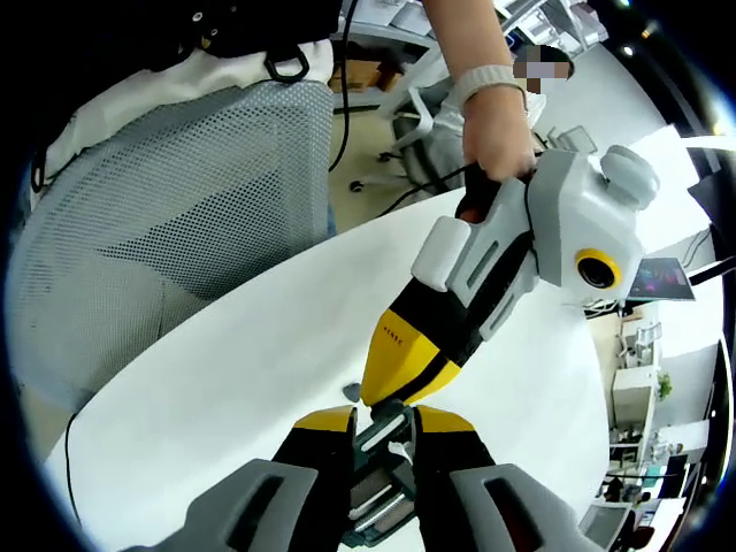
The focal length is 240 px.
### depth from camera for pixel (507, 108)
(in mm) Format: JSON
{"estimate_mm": 109}

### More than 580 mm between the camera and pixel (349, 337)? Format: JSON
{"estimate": false}

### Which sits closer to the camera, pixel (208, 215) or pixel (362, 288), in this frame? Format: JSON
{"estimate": "pixel (208, 215)"}

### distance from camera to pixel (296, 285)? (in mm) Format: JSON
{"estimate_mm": 230}

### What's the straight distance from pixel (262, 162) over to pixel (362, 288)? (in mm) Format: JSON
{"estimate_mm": 158}

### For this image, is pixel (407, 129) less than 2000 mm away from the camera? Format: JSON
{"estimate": true}

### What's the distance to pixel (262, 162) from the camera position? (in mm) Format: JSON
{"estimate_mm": 162}

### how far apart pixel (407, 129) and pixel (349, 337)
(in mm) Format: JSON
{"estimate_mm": 900}

